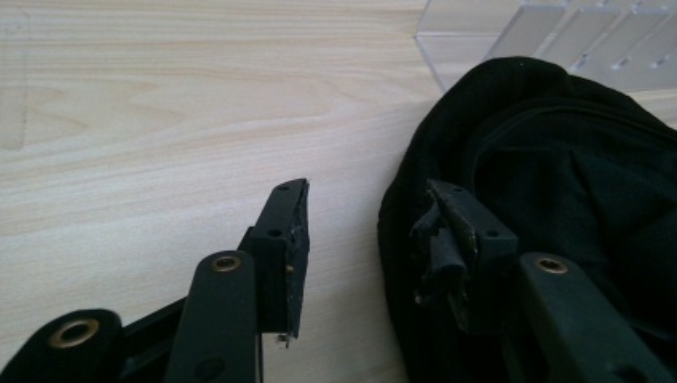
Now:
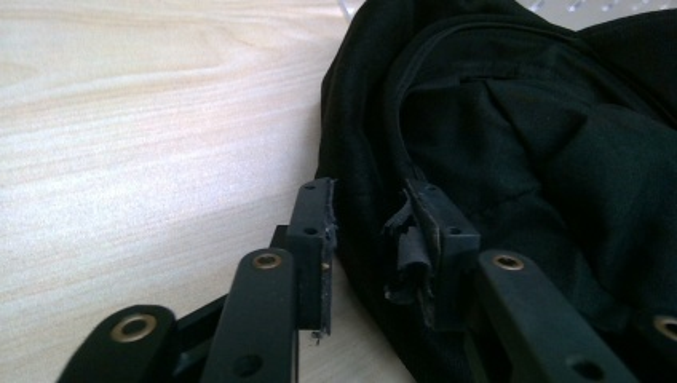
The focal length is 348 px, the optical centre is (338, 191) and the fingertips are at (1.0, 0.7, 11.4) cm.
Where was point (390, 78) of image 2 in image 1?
[479, 129]
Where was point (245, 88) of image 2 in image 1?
[347, 134]
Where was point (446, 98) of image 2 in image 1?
[528, 157]
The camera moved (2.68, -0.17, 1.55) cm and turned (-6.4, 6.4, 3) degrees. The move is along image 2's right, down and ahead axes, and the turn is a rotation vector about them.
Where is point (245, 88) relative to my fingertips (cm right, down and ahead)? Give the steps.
Match in image 1: (347, 134)
Lens distortion: small
Corrected for the turn = (347, 134) rotated by (6.4, -6.4, -3) degrees = (304, 93)
Shift in x = 304 − 245 = 59 px
Pixels from centre = 304 − 338 = -34 px
Depth = (focal length × move right − pixels from centre × move ahead) / shift = (348 × 2.68 − (-34) × 1.55) / 59 = (932.64 − (-52.7)) / 59 = 985.34 / 59 = 16.7 cm
Right of the camera = (x − centre x) × depth / focal length = (245 − 338) × 16.7 / 348 = -4.5 cm
Down from the camera = (y − centre y) × depth / focal length = (88 − 191) × 16.7 / 348 = -4.9 cm
Offset = (right, down, depth) − fingertips = (-4.5, -4.9, 16.7) − (1.0, 0.7, 11.4) = (-5.5, -5.6, 5.3) cm
Would the fingertips close on that exact spot? no
